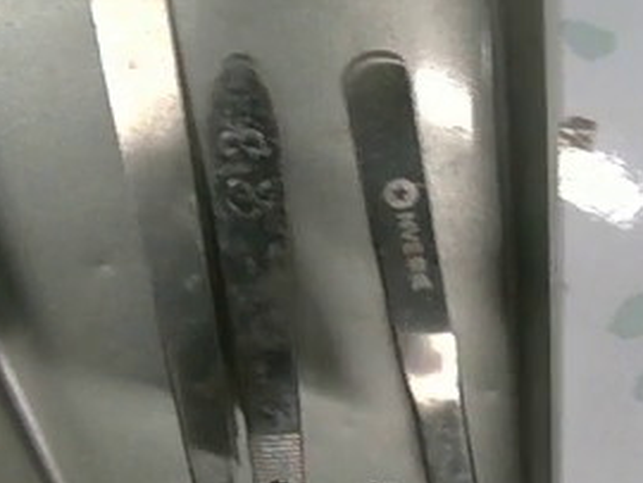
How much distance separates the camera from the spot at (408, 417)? 16.3 cm
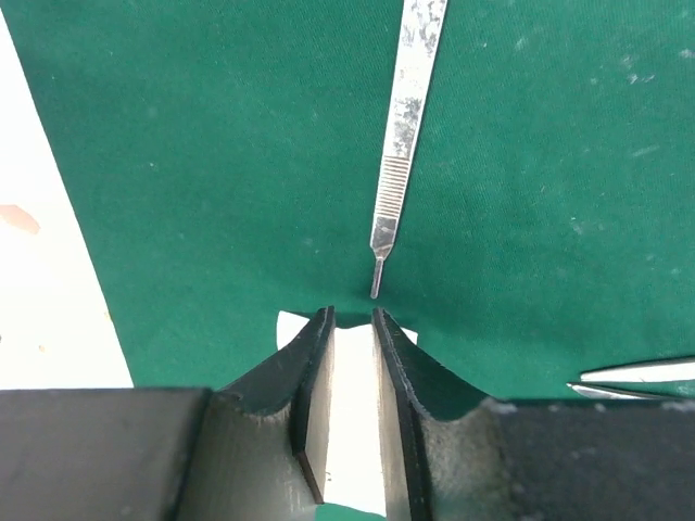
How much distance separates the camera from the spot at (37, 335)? 21.7 cm
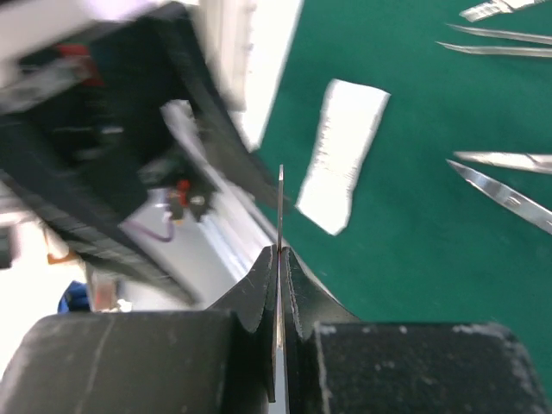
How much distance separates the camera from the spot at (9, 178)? 13.4 cm
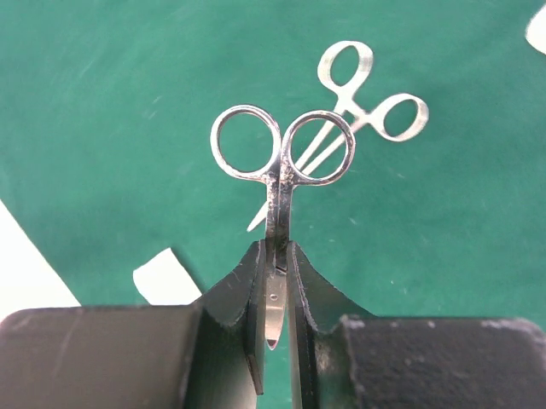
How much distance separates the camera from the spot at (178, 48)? 21.7 cm
